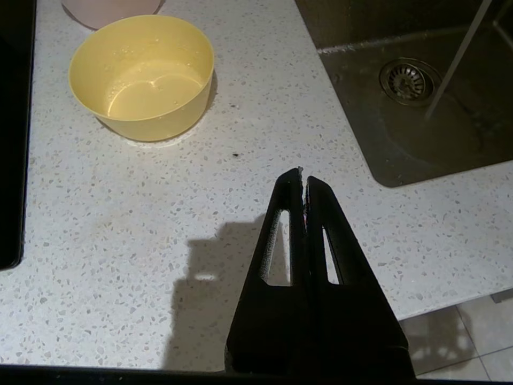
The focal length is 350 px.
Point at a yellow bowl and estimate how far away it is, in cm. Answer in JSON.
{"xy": [140, 70], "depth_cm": 36.1}
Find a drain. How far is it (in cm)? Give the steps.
Position in the image: (409, 79)
Edges: (382, 67), (432, 93)
Span in the image = √((432 - 382)² + (93 - 67)²) = 56 px
Actual span ≈ 10.1 cm
Distance from the camera = focal length · actual span / span in the image = 350 · 10.1 / 56 = 63.1 cm
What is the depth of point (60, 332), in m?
0.255
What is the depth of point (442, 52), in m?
0.668
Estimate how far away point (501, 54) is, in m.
0.655
